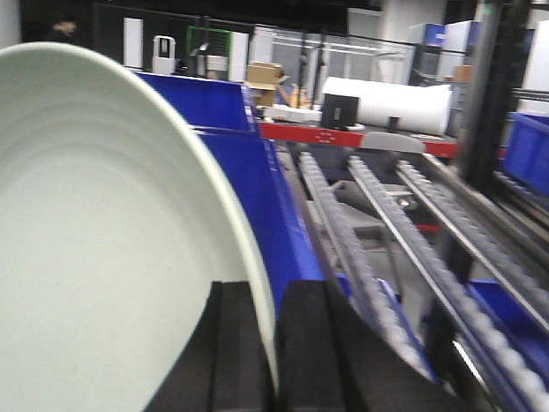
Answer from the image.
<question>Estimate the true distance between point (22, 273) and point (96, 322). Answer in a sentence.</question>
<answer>It's about 4.2 cm.</answer>
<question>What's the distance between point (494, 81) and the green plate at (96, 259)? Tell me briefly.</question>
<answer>About 101.6 cm apart.</answer>
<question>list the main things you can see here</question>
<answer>pale round dish, dark gripper fingers, roller tracks, blue panels or bins, white roll, cardboard boxes</answer>
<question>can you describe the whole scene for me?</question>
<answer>a pale, greenish-white round dish fills the left side up close, with dark gripper fingers at the bottom. behind it there's a rack with sloping metal roller tracks and blue panels or bins. further back are a red bar, a big white roll and some cardboard boxes in what looks like a workshop or warehouse.</answer>
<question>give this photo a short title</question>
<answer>pale round dish by a roller rack</answer>
